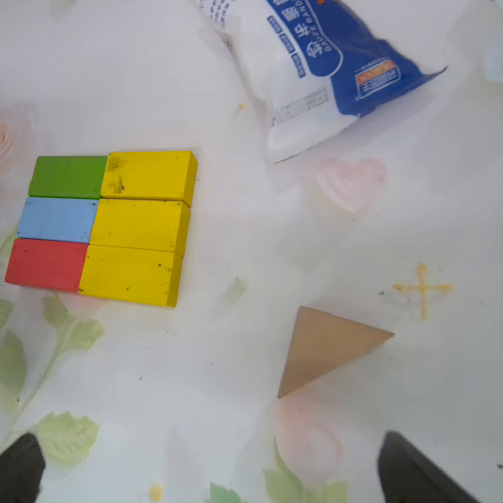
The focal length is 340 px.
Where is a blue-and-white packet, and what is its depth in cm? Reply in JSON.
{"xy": [310, 40], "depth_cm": 18.9}
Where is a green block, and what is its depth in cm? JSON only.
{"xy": [67, 176], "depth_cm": 24.1}
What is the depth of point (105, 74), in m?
0.272
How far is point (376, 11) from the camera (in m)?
0.218
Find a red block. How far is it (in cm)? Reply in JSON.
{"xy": [44, 262], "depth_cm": 22.8}
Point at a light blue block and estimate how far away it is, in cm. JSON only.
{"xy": [56, 219], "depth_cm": 23.4}
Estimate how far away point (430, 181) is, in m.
0.186
